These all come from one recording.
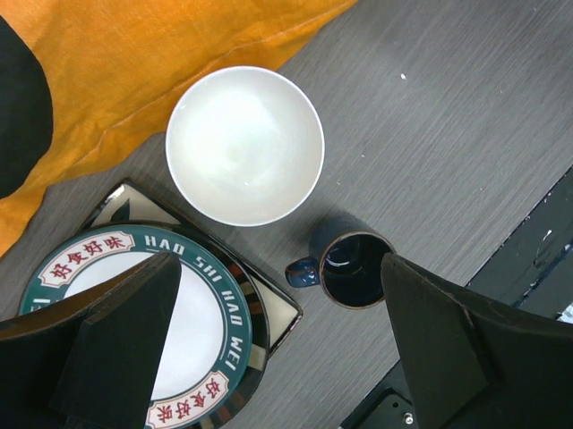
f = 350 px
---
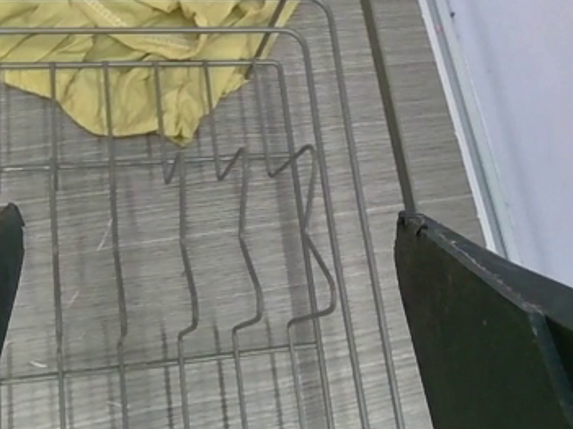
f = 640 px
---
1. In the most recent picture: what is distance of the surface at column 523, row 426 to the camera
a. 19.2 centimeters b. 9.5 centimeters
b
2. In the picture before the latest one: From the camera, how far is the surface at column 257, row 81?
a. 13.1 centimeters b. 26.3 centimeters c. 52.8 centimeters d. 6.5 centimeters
b
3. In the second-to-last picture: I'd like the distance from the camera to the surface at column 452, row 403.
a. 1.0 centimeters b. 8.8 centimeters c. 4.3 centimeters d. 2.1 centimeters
b
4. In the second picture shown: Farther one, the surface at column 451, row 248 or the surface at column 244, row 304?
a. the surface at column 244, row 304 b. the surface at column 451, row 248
a
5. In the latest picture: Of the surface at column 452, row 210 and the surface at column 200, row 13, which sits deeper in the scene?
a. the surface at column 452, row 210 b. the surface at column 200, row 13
a
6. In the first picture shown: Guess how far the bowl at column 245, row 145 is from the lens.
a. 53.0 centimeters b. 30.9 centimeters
b
